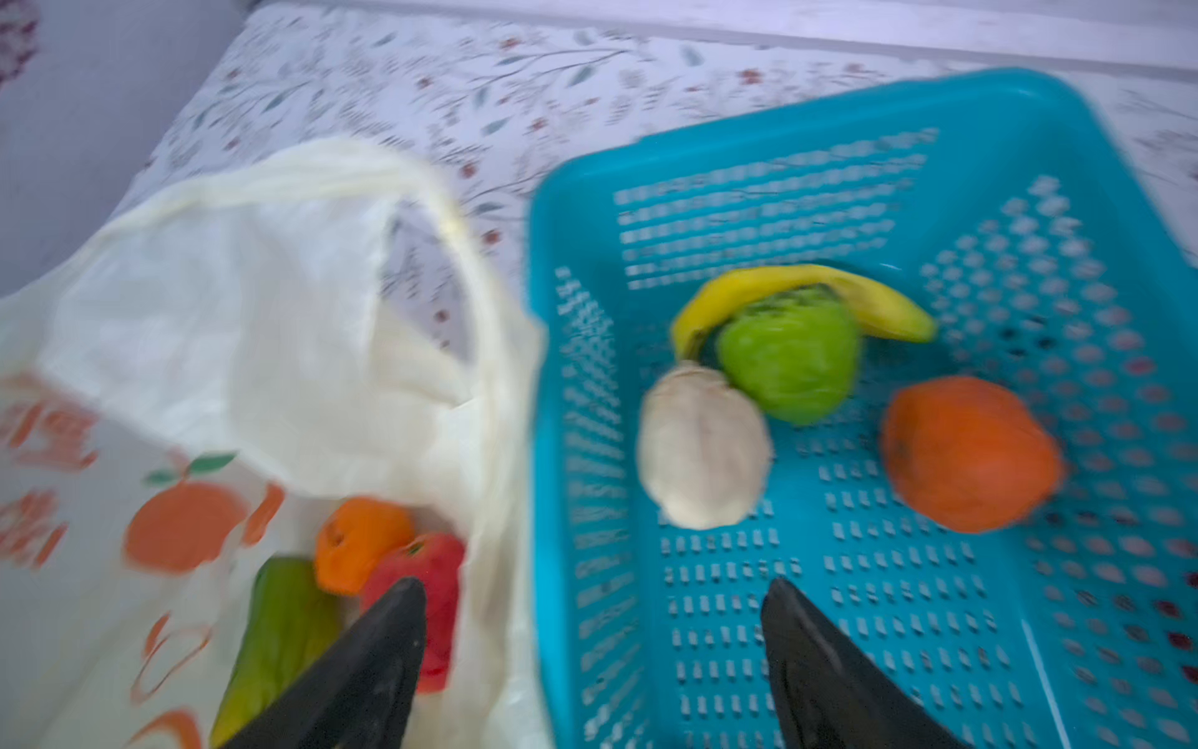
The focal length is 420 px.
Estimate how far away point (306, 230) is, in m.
0.165
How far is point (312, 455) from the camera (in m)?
0.178
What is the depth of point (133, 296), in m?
0.143
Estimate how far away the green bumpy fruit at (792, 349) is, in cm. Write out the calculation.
Real size ≈ 6.6 cm
Edges: (761, 300), (831, 412)
Apparent size = √((831 − 761)² + (412 − 300)²) = 132 px
Distance from the camera = focal length × real size ÷ apparent size = 420 × 6.6 ÷ 132 = 21.0 cm
